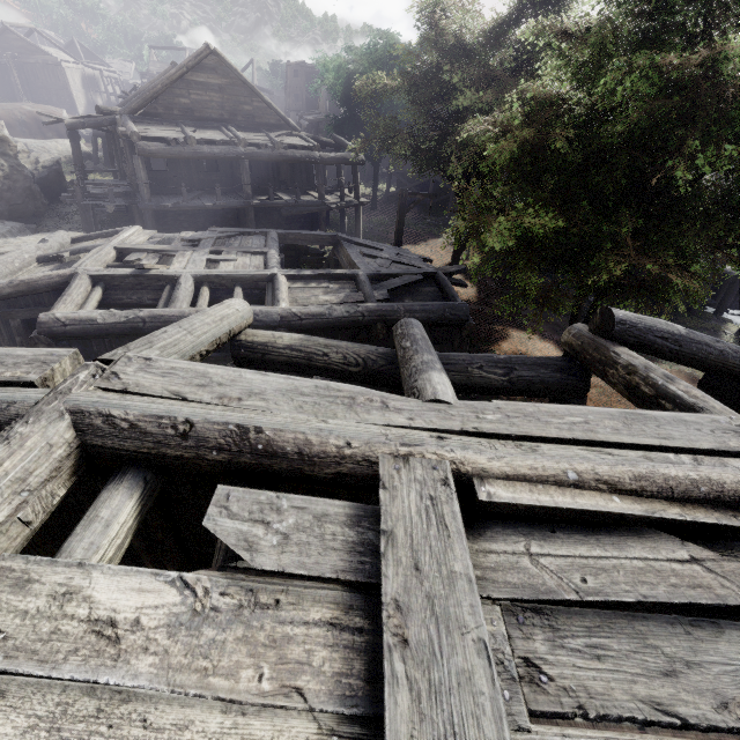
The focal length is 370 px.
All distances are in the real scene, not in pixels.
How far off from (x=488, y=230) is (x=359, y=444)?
22.5 feet

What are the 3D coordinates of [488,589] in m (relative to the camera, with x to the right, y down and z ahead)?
(0.52, 0.96, 1.62)

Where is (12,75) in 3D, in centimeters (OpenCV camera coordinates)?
(-4237, -3484, 4381)

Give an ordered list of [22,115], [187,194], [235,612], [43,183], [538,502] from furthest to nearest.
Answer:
[22,115] > [43,183] > [187,194] > [538,502] > [235,612]

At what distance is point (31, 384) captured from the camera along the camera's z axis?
2.31m

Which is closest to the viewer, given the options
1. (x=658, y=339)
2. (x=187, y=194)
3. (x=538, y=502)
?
(x=538, y=502)

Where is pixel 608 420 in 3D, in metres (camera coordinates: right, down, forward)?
(1.61, 0.34, 2.50)

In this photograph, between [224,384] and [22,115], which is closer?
[224,384]

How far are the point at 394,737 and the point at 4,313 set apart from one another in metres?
11.6

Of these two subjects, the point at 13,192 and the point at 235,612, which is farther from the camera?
the point at 13,192

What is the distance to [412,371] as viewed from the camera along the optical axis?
10.3 feet

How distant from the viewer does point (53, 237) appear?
11.2 meters

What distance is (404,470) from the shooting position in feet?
6.42

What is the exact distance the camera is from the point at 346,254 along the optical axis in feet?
39.9

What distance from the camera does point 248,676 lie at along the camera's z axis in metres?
1.32

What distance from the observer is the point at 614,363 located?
12.5ft

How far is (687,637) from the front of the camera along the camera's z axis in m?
1.56

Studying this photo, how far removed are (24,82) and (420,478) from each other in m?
70.9

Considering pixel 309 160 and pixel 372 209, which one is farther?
pixel 372 209

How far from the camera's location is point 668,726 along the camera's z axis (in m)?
1.31

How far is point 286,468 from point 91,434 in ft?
3.56

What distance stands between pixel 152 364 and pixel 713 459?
3.58 m

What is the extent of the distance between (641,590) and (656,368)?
8.27ft
